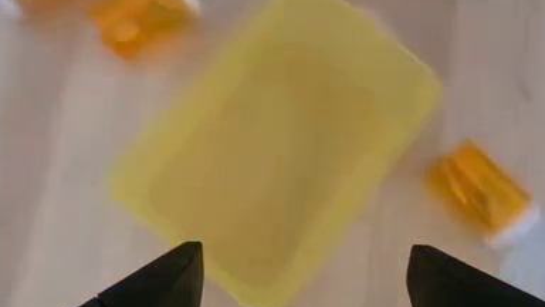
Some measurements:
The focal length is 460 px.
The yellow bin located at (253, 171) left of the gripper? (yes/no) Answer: Yes
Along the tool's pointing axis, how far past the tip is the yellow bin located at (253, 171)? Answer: 8.7 in
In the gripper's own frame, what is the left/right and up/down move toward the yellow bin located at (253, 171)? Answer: 0.8 in to the left / 1.8 in down
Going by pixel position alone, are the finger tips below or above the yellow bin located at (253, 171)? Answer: Below
